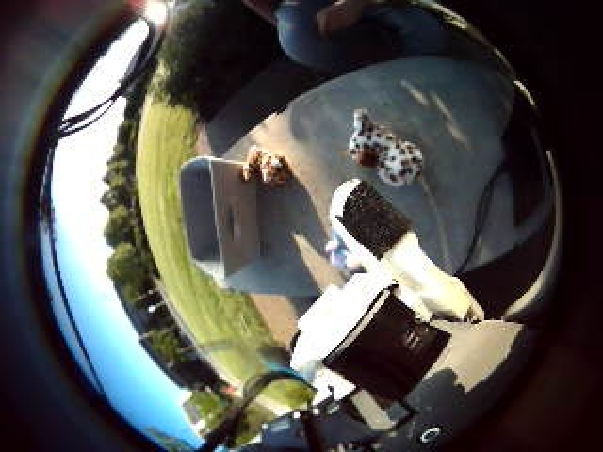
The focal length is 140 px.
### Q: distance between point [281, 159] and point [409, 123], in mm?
318 millimetres

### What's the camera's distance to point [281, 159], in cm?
34.0 centimetres

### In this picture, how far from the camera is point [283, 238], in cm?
44.5 centimetres

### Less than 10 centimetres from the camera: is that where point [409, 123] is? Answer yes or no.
No

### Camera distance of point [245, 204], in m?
0.417 metres

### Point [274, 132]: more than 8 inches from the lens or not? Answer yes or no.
Yes

